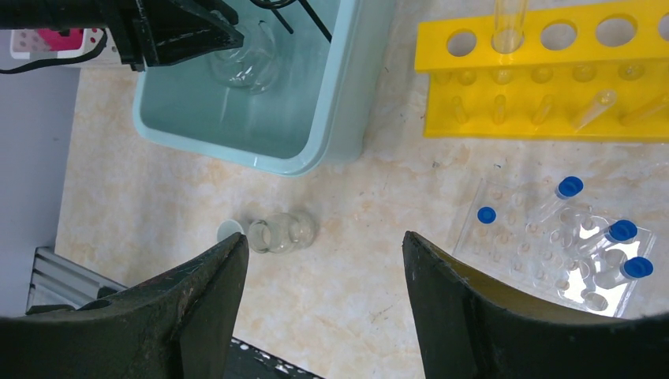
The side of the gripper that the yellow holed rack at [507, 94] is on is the right.
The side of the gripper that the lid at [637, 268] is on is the right.
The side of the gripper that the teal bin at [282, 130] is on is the left.
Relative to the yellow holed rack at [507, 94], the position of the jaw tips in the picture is lower.
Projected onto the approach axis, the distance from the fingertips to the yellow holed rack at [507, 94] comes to 7.5 inches.
